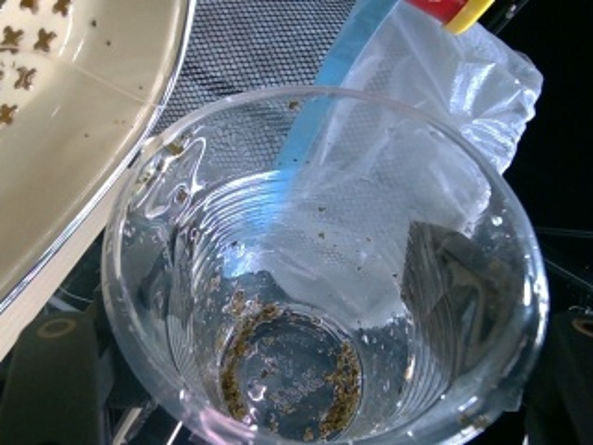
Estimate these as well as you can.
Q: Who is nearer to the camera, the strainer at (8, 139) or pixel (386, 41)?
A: Should be the strainer at (8, 139).
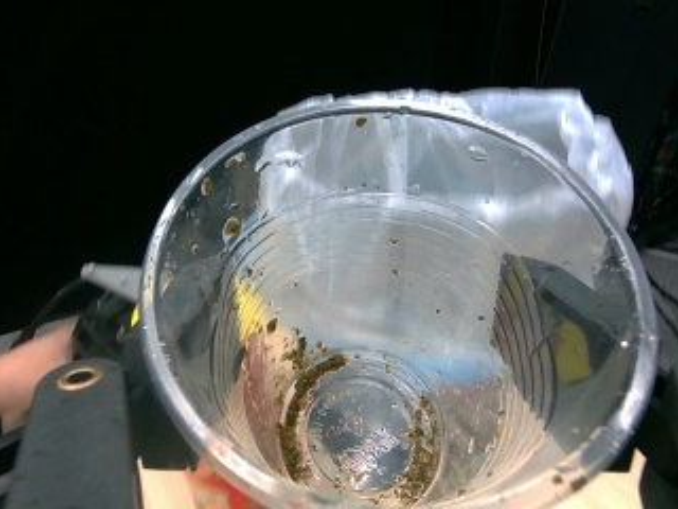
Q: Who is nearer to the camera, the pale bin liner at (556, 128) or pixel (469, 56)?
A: Should be the pale bin liner at (556, 128).
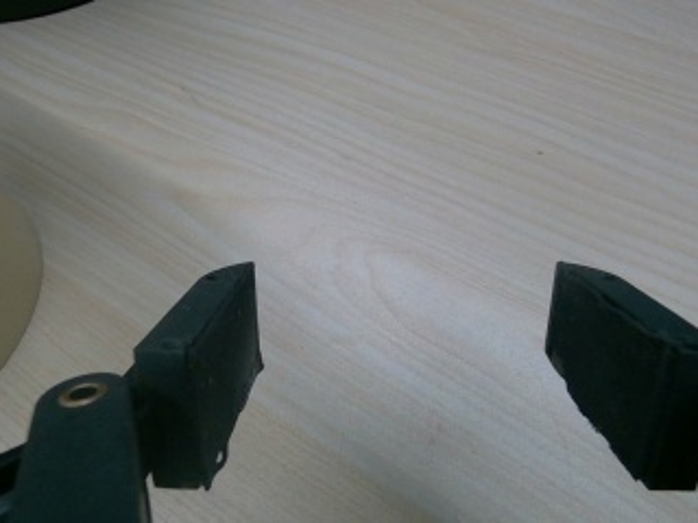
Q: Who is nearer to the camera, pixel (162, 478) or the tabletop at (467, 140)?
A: Should be pixel (162, 478).
